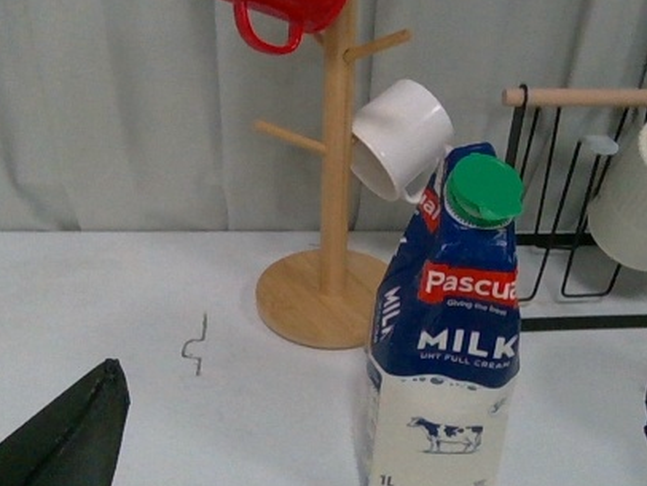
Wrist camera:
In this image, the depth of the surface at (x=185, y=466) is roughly 396 millimetres.
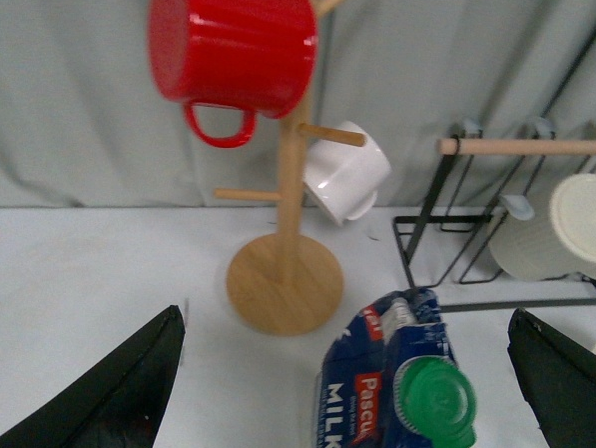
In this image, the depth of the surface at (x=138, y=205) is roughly 492 millimetres.
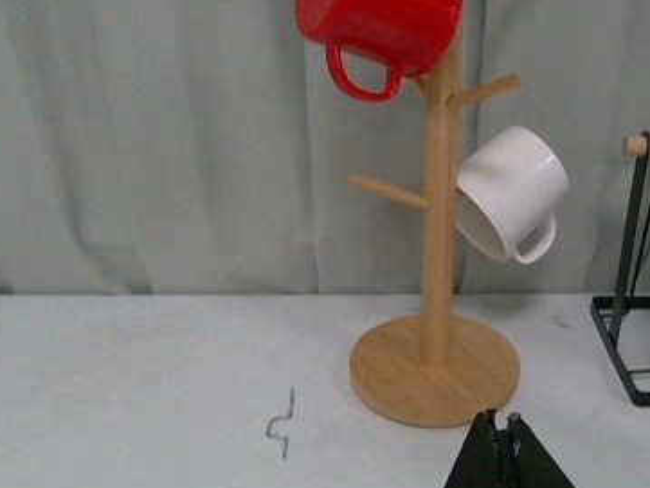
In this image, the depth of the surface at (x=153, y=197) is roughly 587 millimetres.
